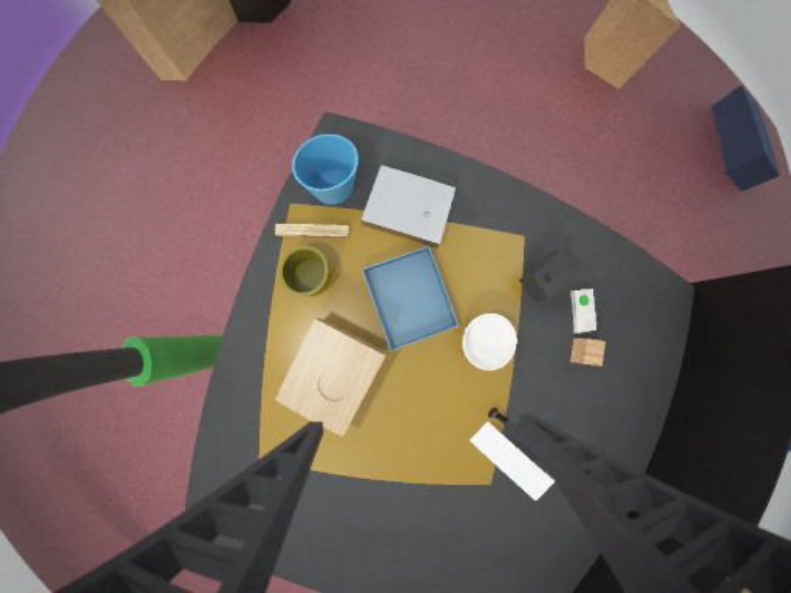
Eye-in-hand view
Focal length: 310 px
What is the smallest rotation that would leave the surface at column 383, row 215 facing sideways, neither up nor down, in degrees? 89
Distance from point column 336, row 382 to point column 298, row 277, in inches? 6.7
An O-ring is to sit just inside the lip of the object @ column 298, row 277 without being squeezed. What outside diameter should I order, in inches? 2.4
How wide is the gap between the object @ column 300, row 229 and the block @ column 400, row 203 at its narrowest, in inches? 0.8
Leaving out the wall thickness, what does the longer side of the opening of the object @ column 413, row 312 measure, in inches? 4.7
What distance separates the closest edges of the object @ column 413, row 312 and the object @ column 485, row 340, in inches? 0.4
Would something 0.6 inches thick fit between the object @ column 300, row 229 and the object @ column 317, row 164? yes
